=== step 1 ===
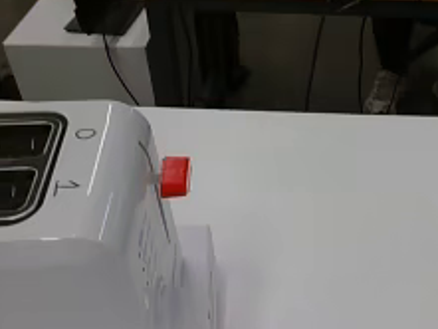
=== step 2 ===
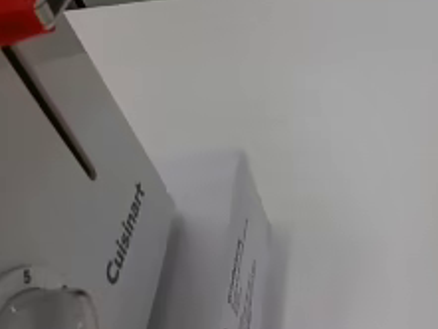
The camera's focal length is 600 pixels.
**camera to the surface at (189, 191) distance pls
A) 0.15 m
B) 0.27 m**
B)

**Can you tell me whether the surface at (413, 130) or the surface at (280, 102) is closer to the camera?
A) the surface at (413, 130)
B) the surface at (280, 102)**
A)

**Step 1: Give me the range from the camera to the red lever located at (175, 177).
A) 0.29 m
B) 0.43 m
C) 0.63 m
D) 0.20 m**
B)

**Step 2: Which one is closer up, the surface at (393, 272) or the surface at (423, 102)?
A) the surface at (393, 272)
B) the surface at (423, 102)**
A)

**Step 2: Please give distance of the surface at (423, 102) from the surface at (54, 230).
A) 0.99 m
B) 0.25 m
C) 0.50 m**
B)

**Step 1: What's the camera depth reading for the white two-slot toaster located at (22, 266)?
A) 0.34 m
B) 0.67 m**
A)

